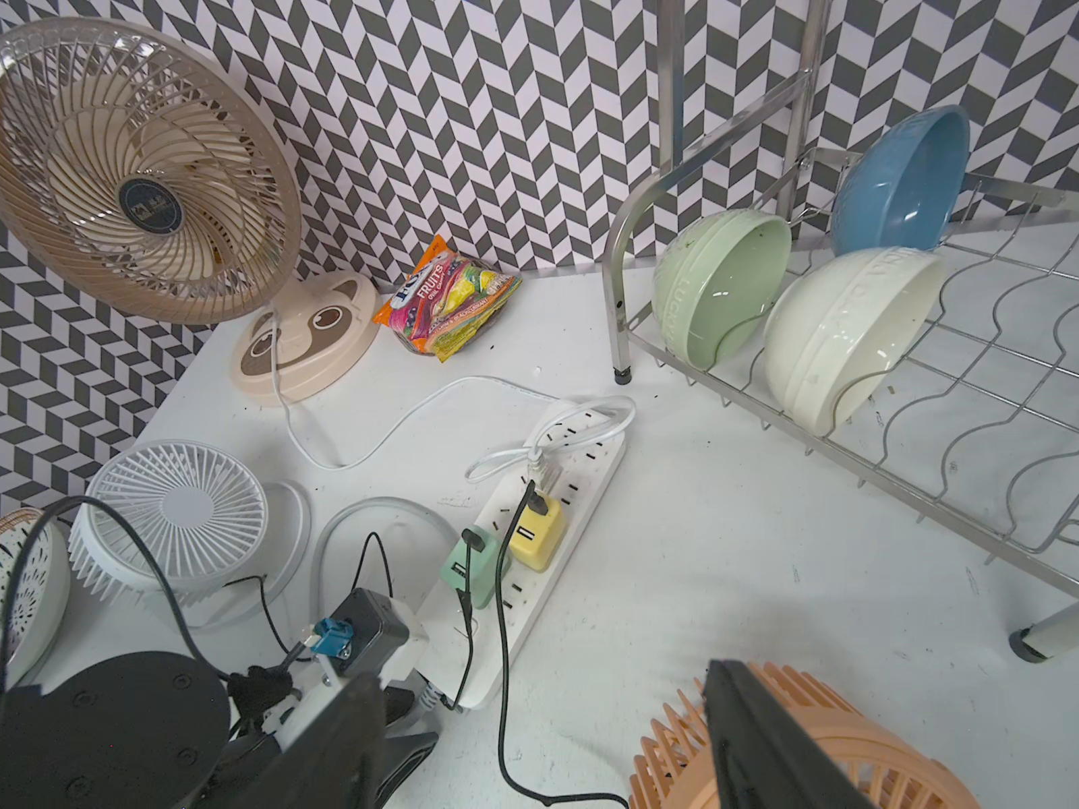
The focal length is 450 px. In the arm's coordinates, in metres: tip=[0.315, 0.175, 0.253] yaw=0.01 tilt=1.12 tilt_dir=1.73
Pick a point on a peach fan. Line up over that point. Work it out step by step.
Peach fan: at (896, 764)
Going straight down, the gripper lands at: (609, 740)
Offset right in the picture ≈ 0.117 m
Offset up in the picture ≈ -0.011 m
Picture right, in the arm's axes = (cos(yaw), sin(yaw)) = (cos(0.01), sin(0.01)) = (1.000, 0.010)
Picture up, in the arm's axes = (-sin(yaw), cos(yaw)) = (-0.010, 1.000)
Move = offset right × picture right + offset up × picture up = 0.117 × (1.000, 0.010) + (-0.011) × (-0.010, 1.000) = (0.117, -0.010) m
New position = tip + move = (0.315, 0.175) + (0.117, -0.010) = (0.432, 0.165) m
Length of the move = √(0.117² + (-0.010)²) = 0.117 m
Lined up before the move (within 0.02 m)? 0.117 ≥ 0.02, so no
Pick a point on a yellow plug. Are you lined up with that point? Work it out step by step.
Yellow plug: at (536, 536)
Going straight down, the gripper lands at: (609, 740)
Offset right in the picture ≈ -0.033 m
Offset up in the picture ≈ 0.112 m
Picture right, in the arm's axes = (cos(yaw), sin(yaw)) = (cos(0.01), sin(0.01)) = (1.000, 0.010)
Picture up, in the arm's axes = (-sin(yaw), cos(yaw)) = (-0.010, 1.000)
Move = offset right × picture right + offset up × picture up = -0.033 × (1.000, 0.010) + 0.112 × (-0.010, 1.000) = (-0.034, 0.112) m
New position = tip + move = (0.315, 0.175) + (-0.034, 0.112) = (0.281, 0.287) m
Length of the move = √((-0.034)² + 0.112²) = 0.117 m
Lined up (within 0.02 m)? 0.117 ≥ 0.02, so no
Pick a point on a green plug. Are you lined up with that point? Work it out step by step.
Green plug: at (480, 567)
Going straight down, the gripper lands at: (609, 740)
Offset right in the picture ≈ -0.079 m
Offset up in the picture ≈ 0.099 m
Picture right, in the arm's axes = (cos(yaw), sin(yaw)) = (cos(0.01), sin(0.01)) = (1.000, 0.010)
Picture up, in the arm's axes = (-sin(yaw), cos(yaw)) = (-0.010, 1.000)
Move = offset right × picture right + offset up × picture up = -0.079 × (1.000, 0.010) + 0.099 × (-0.010, 1.000) = (-0.080, 0.098) m
New position = tip + move = (0.315, 0.175) + (-0.080, 0.098) = (0.235, 0.273) m
Length of the move = √((-0.080)² + 0.098²) = 0.127 m
Lined up (within 0.02 m)? 0.127 ≥ 0.02, so no
